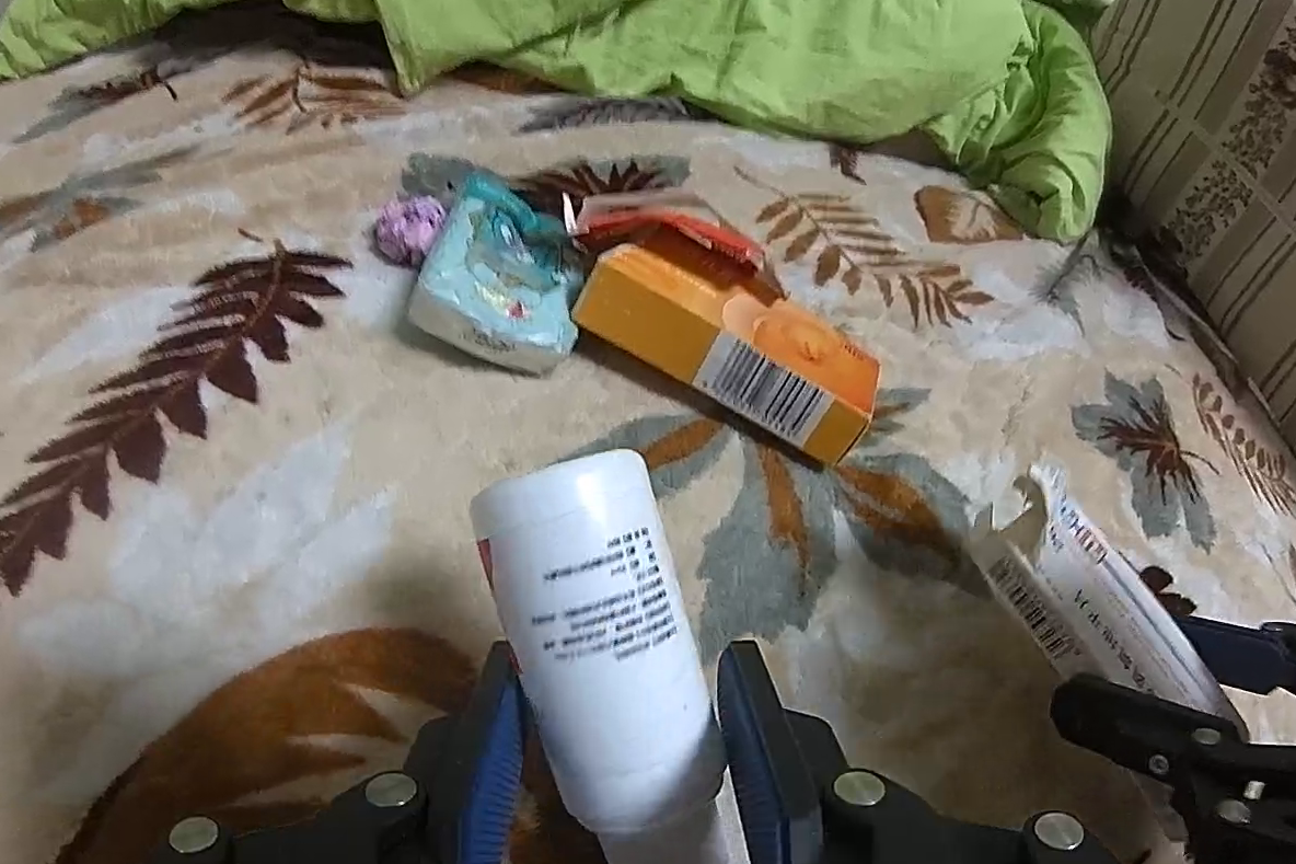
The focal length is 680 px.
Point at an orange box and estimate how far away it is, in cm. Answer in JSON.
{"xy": [673, 302], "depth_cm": 21.1}
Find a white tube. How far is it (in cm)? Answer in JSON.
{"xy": [576, 554], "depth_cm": 9.5}
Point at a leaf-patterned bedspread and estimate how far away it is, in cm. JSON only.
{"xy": [120, 471], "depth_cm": 15.4}
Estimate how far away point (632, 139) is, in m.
0.382
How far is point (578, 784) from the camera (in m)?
0.097
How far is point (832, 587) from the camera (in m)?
0.191
